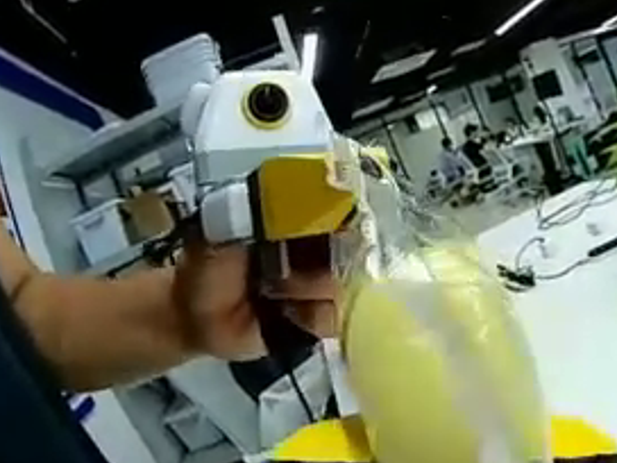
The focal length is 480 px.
**Question:** Please tell me the depth of pixel x=57, y=223 as seen from the camera. Answer in m.
**Answer:** ~2.5 m

**Question:** Is pixel x=565, y=35 more distant from the camera than 3.5 m? Yes or no?
**Answer:** yes

**Question:** What's the depth to pixel x=159, y=57? Answer in m.
**Answer:** ~2.4 m

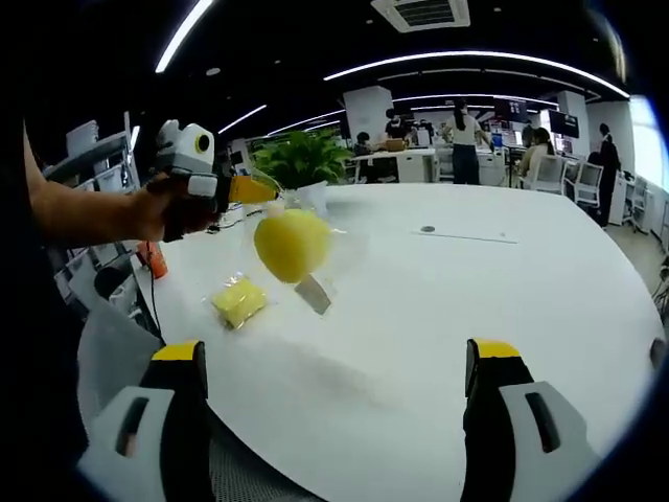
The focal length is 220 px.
**Question:** Please tell me the depth of pixel x=191, y=286 as seen from the camera. Answer in m.
**Answer:** ~0.5 m

**Question:** Is pixel x=496, y=244 more distant from the camera than 0.2 m? Yes or no?
**Answer:** yes

**Question:** What's the depth to pixel x=468, y=280? Answer in m.
**Answer:** ~0.3 m

